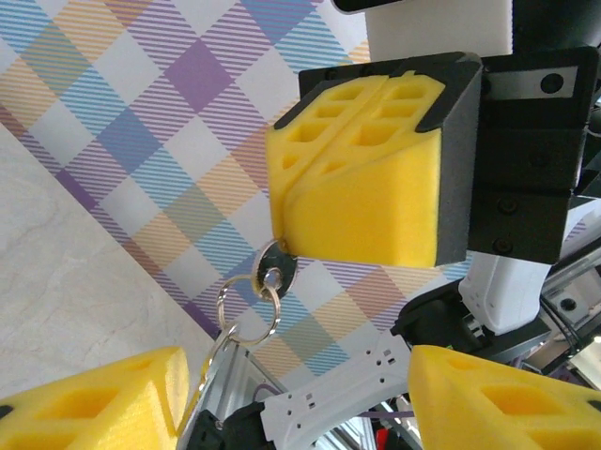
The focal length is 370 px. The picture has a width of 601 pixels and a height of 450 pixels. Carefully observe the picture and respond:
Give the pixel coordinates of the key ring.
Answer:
[246,309]

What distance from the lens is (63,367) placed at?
0.436 m

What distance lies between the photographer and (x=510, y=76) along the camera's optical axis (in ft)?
0.395

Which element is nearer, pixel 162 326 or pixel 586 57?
pixel 586 57

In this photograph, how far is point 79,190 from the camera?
27.53 inches

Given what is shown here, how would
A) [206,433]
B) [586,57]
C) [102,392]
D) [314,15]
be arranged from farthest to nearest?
[314,15] > [206,433] > [586,57] > [102,392]

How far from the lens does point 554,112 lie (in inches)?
4.57

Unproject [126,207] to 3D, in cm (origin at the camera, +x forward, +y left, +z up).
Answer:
(70.8, 32.5, 3.6)

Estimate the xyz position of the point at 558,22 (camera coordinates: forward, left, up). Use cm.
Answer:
(15.5, -11.2, 8.7)

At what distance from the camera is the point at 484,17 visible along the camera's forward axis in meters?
0.123

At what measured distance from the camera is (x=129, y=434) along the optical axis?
0.205 ft

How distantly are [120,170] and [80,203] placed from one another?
0.308 feet

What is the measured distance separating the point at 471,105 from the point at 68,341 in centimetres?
52.6

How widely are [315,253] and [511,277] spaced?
0.986 ft

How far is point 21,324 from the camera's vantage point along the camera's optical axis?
16.74 inches

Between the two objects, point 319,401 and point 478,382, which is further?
point 319,401

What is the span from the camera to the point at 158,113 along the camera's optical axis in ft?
2.144

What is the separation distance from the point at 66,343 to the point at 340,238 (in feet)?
1.643
